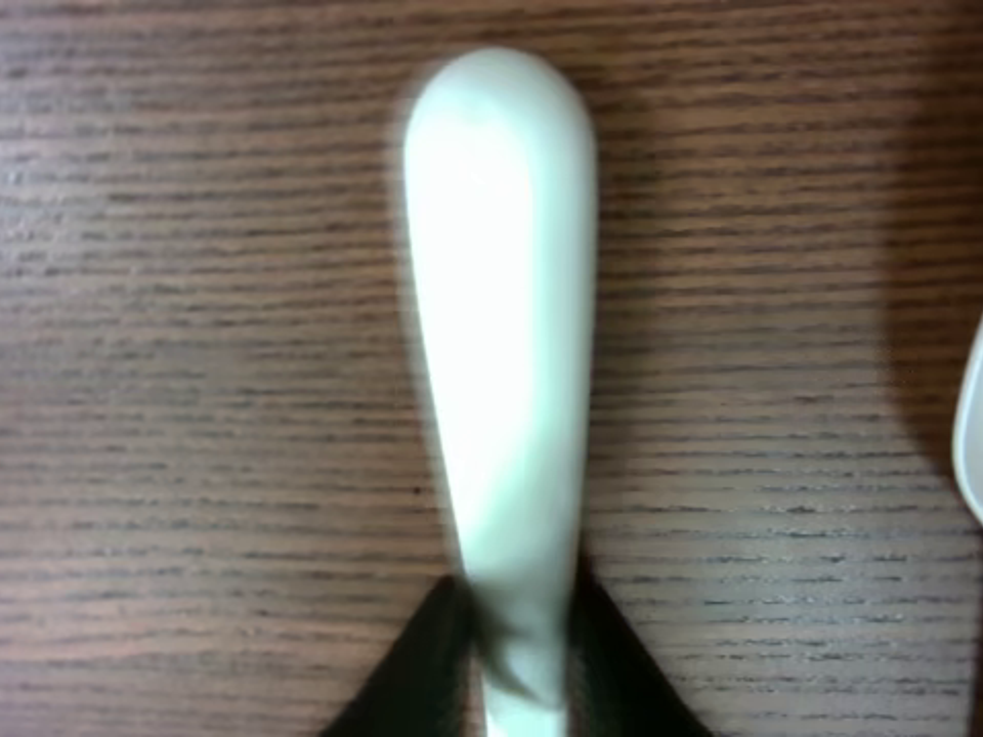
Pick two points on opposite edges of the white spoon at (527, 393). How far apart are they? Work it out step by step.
Actual size ≈ 2.0 cm
Edge pixels: (431, 393), (586, 393)
Size in the image = 586 - 431 = 155 px
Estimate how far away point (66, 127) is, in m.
0.08
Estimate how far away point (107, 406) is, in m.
0.09
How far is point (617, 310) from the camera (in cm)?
8.3
